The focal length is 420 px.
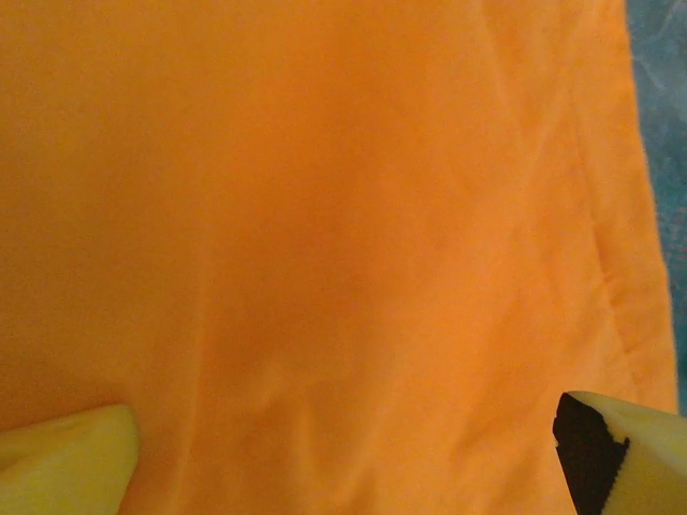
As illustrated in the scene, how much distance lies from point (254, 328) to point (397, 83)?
86mm

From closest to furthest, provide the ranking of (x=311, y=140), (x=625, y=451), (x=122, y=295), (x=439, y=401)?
(x=625, y=451), (x=122, y=295), (x=311, y=140), (x=439, y=401)

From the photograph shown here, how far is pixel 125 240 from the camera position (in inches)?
3.81

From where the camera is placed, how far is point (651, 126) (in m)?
0.255

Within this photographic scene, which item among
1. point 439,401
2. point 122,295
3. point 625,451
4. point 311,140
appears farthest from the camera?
point 439,401

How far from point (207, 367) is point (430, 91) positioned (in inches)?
4.27

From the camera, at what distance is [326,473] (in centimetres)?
13.0

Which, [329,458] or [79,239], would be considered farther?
[329,458]

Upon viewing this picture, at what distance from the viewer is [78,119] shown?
0.089 meters

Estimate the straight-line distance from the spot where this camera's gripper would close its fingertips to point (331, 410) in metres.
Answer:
0.038

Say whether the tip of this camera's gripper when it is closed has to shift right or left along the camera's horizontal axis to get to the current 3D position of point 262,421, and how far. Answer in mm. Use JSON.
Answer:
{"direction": "left", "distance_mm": 23}

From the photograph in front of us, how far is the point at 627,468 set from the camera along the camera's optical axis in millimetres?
71

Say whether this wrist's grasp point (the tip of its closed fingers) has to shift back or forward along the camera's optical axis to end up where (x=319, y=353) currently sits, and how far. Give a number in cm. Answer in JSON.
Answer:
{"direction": "forward", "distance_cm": 3.3}

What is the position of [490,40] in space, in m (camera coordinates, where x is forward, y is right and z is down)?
(0.149, 0.054, -0.078)

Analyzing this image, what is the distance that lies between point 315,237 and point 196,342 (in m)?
0.043

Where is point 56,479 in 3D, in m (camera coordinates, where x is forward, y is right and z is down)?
(0.070, -0.047, 0.037)

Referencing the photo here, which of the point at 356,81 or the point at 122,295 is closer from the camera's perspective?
the point at 122,295

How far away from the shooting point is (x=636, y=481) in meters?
0.069

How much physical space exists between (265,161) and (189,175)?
0.068 ft

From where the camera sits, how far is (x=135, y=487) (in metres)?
0.101

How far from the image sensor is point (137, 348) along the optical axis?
10.0 cm

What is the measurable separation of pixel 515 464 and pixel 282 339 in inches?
5.05

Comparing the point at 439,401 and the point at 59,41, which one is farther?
the point at 439,401

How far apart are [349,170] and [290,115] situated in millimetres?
23

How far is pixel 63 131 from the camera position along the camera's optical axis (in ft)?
0.287

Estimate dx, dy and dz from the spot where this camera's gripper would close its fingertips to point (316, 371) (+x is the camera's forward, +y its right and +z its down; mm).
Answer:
(33, -8, -1)

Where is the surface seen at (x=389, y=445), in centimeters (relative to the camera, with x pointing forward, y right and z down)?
(14.5, 1.7, 6.4)
